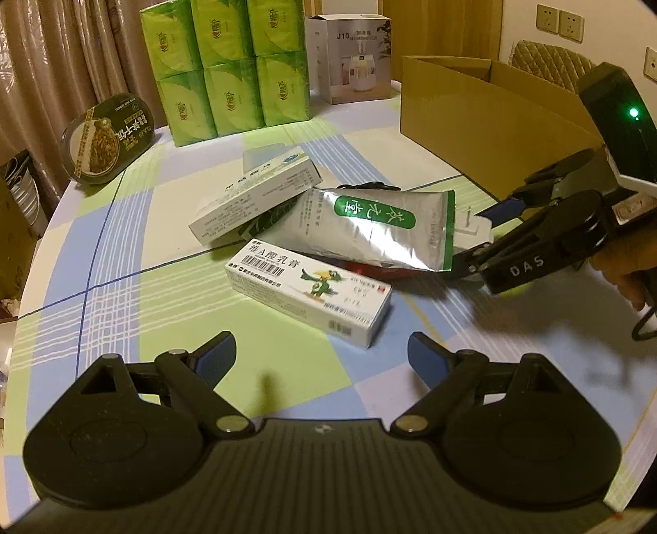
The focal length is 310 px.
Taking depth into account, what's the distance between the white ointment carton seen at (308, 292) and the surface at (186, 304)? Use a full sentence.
The white ointment carton seen at (308, 292) and the surface at (186, 304) sit about 11.0 centimetres from each other.
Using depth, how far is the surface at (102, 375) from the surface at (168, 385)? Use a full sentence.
The surface at (102, 375) and the surface at (168, 385) sit about 2.3 centimetres from each other.
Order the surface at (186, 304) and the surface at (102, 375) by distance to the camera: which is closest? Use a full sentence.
Between the surface at (102, 375) and the surface at (186, 304), the nearer to the camera turns out to be the surface at (102, 375).
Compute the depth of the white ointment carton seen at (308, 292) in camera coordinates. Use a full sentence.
The white ointment carton seen at (308, 292) sits 21.0 centimetres from the camera.
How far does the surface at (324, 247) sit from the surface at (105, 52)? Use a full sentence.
The estimated distance from the surface at (324, 247) to the surface at (105, 52) is 136.9 centimetres.
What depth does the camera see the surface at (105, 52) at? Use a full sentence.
The range from the camera to the surface at (105, 52) is 80.2 centimetres.
